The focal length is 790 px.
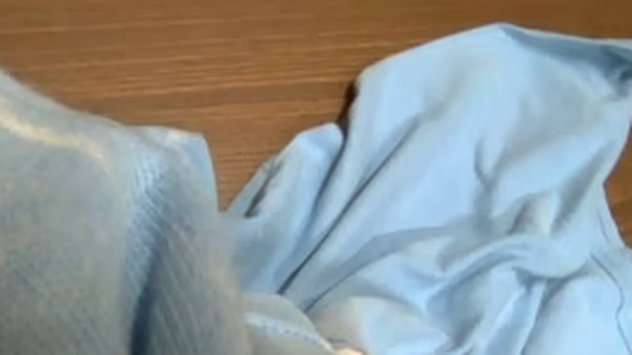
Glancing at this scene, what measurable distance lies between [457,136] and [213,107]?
15.2cm

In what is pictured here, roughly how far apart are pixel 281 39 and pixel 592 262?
0.239 meters

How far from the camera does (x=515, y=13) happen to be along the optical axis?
0.560 m

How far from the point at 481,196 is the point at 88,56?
24.8 cm

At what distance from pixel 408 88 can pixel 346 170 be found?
0.074 meters

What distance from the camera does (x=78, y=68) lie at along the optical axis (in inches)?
17.07

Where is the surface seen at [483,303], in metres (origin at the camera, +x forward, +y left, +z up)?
(0.454, -0.095, -0.072)

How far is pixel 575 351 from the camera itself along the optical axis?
0.472m

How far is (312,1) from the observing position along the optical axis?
0.506 meters

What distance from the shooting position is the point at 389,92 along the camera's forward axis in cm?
48.8

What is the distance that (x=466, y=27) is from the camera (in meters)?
0.540

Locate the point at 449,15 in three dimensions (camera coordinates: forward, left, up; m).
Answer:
(0.539, -0.086, 0.105)

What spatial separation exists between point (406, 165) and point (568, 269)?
12.1cm

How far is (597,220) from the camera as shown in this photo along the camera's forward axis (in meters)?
0.518

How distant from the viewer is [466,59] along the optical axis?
519 mm

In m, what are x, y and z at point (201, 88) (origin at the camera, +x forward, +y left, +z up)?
(0.455, 0.067, 0.051)

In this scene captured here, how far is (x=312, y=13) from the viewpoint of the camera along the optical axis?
1.648ft
